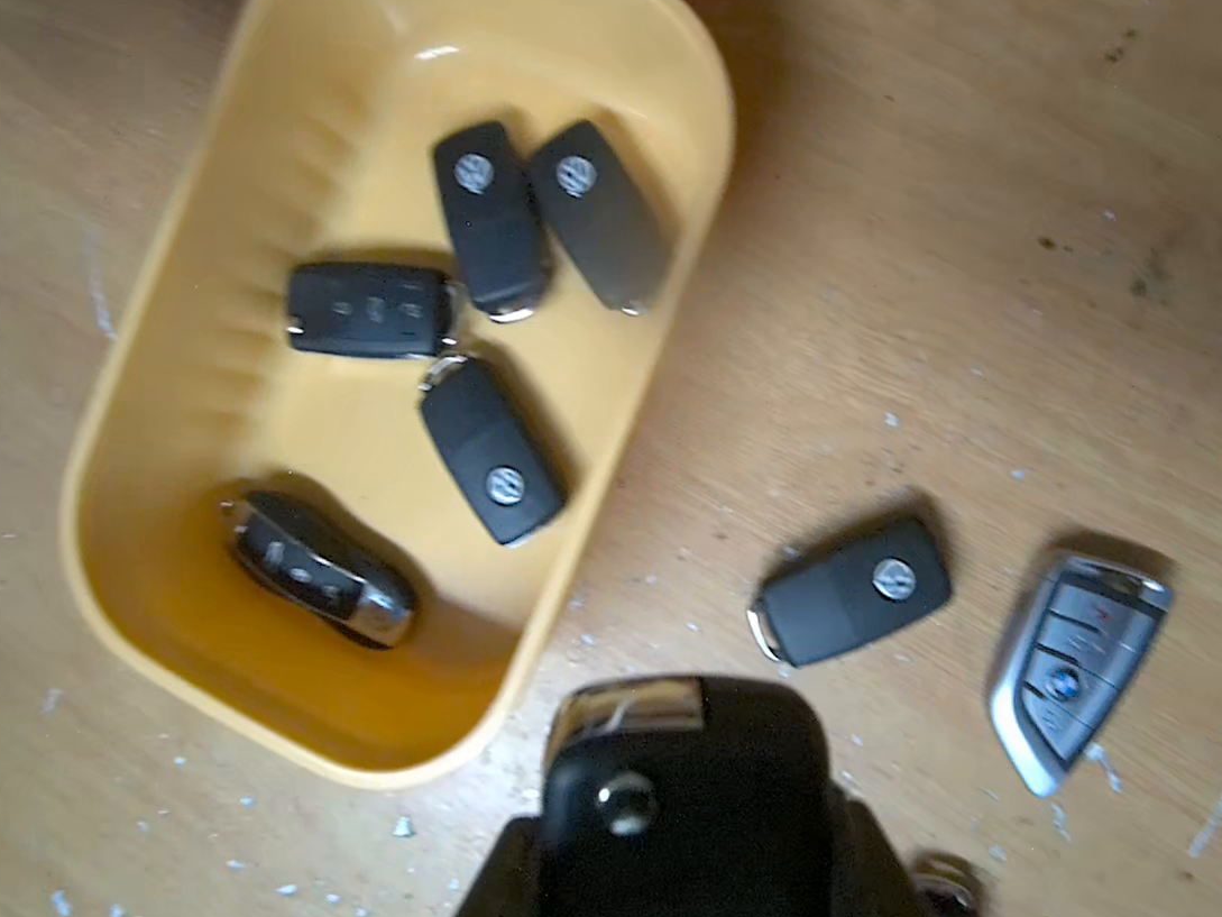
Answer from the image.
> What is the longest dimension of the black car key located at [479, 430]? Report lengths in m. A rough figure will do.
0.07 m.
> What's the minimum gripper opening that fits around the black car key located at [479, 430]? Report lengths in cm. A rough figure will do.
3 cm.
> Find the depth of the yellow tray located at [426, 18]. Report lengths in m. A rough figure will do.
0.28 m.
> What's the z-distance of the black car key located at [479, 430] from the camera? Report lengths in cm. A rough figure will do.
27 cm.
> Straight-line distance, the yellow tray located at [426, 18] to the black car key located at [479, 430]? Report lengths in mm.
147 mm.
